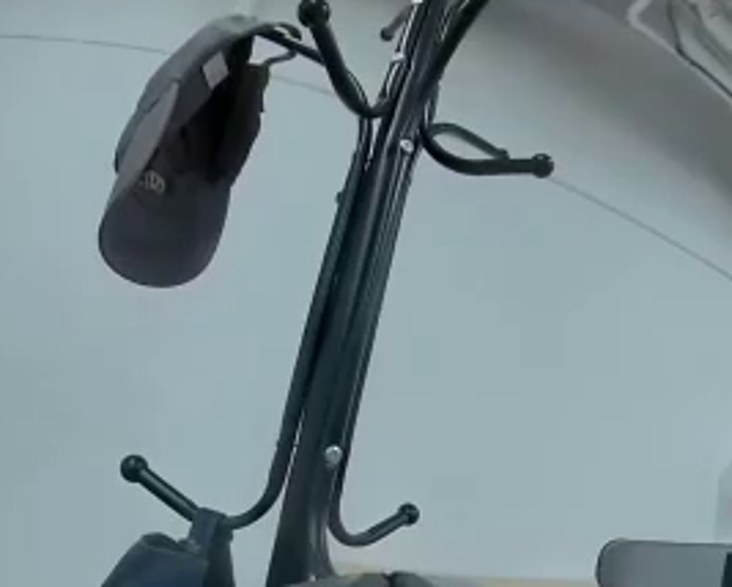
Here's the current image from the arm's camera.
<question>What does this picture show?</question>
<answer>It shows a dark metal coat rack with a cap hanging from one of its upper hooks, in front of a pale wall.</answer>
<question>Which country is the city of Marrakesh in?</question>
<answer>Marrakesh is in Morocco.</answer>
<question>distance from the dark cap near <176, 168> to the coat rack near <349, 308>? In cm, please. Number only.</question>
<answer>26.8</answer>
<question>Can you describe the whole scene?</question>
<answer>A dark coat stand with curved, ball-tipped hooks leans across the view at an angle against a pale blue-grey wall. A dark cap hangs from a hook at the upper left, and something made of dark blue fabric hangs from a lower hook. A rounded grey object pokes in at the bottom right corner.</answer>
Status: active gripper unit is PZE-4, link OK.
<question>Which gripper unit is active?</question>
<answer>The active gripper unit is PZE-4.</answer>
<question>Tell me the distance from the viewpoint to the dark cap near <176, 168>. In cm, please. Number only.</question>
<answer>43.1</answer>
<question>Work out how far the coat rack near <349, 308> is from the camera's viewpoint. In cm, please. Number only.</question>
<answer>31.2</answer>
